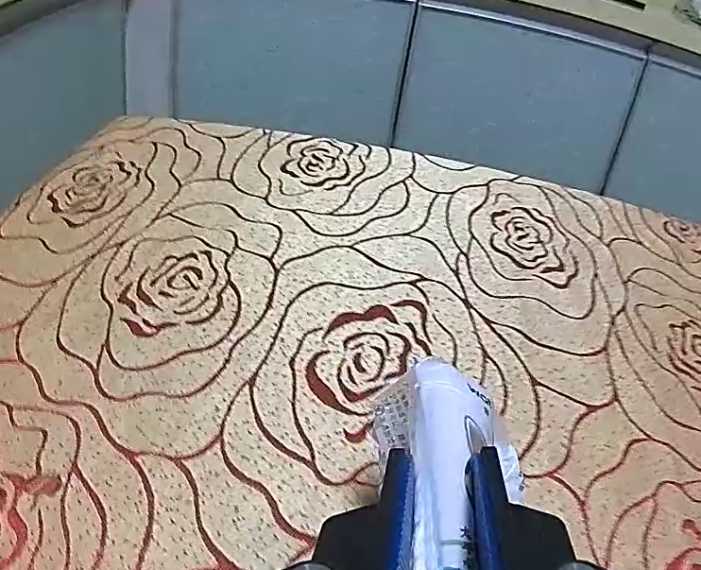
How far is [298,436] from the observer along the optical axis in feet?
0.658

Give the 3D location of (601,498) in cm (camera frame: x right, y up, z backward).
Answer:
(8.9, -7.7, -18.6)

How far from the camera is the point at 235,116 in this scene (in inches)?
35.08

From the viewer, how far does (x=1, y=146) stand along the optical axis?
0.549 meters

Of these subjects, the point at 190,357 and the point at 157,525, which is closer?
the point at 157,525

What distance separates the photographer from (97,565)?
0.151 meters

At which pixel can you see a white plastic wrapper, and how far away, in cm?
(440,455), 11.7 cm

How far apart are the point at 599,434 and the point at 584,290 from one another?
0.333 feet

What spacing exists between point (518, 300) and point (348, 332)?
89mm

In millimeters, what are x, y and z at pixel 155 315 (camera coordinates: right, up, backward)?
(-85, -12, -244)

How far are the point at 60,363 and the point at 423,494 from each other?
169 mm

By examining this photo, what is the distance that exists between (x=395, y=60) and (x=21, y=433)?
763mm

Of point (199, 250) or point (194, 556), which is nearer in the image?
point (194, 556)

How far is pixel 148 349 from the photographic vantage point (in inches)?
8.94

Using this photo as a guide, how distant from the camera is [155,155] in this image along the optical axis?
365mm

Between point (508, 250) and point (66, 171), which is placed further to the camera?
point (66, 171)

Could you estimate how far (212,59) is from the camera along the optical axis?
2.748 ft

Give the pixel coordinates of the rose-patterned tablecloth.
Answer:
(151, 360)

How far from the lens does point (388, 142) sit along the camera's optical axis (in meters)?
0.896
